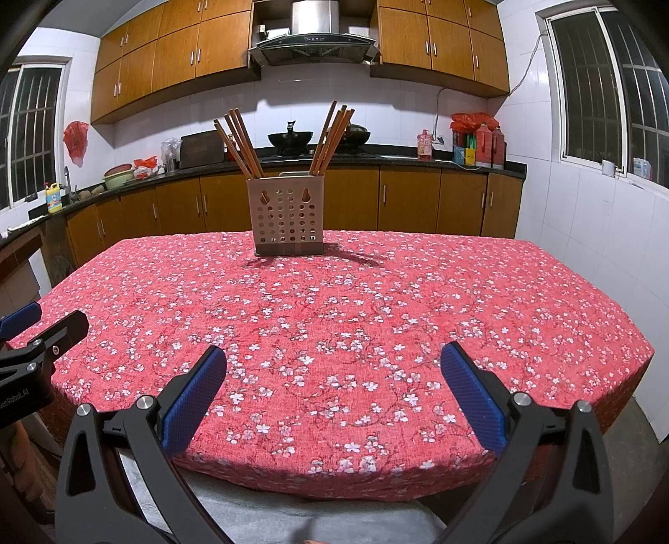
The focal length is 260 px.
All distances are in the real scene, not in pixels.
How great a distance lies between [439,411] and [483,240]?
20.63 inches

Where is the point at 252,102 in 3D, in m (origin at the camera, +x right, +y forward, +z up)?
(-0.662, 1.689, 1.369)

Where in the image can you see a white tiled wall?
(586, 234)

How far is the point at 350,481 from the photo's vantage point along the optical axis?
5.47 inches

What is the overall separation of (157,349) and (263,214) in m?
0.28

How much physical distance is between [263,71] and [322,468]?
7.688 feet

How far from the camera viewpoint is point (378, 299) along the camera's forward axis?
0.33 metres

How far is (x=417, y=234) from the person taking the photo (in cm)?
58.6

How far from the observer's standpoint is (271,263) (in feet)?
1.42

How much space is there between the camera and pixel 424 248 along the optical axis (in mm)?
506

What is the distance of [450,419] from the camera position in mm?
171

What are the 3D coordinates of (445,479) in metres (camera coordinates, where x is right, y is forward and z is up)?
(0.086, 0.138, -0.161)

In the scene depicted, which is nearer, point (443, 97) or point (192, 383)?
point (192, 383)

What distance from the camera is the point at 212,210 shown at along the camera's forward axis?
1513 millimetres

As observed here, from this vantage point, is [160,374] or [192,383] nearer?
[192,383]

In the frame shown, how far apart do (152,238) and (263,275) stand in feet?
1.45

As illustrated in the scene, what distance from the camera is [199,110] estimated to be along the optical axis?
166.3cm

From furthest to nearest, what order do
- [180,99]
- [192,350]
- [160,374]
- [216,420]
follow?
[180,99] > [192,350] > [160,374] > [216,420]
